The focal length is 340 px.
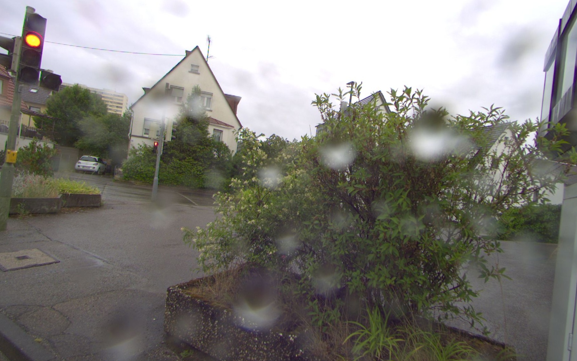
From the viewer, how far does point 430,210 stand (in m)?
2.03

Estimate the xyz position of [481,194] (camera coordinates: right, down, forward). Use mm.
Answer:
(1413, 95, 2407)

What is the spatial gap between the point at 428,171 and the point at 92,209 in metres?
8.73

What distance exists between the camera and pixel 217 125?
2757 cm

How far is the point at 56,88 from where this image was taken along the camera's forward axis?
226 inches

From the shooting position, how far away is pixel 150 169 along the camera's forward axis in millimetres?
23966

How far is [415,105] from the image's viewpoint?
209cm

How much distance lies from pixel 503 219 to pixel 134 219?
7.65 metres

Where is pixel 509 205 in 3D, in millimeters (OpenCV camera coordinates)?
(1439, 155, 2139)

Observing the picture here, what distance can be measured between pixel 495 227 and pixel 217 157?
2679cm

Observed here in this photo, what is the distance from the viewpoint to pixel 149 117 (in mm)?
26854

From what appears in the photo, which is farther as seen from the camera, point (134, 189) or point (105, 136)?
point (105, 136)

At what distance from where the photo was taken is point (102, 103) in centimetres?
4004

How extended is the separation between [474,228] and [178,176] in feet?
78.4

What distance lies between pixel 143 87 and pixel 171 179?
10762 mm

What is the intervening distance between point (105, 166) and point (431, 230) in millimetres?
34073

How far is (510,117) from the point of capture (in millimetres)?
2537

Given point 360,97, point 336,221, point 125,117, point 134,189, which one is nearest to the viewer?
point 360,97

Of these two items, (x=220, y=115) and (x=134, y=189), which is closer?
(x=134, y=189)

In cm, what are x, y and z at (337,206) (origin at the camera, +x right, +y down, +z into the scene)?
(38, 19, 256)

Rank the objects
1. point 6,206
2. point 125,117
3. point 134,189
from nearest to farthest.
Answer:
point 6,206, point 134,189, point 125,117

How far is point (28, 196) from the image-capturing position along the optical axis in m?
7.05
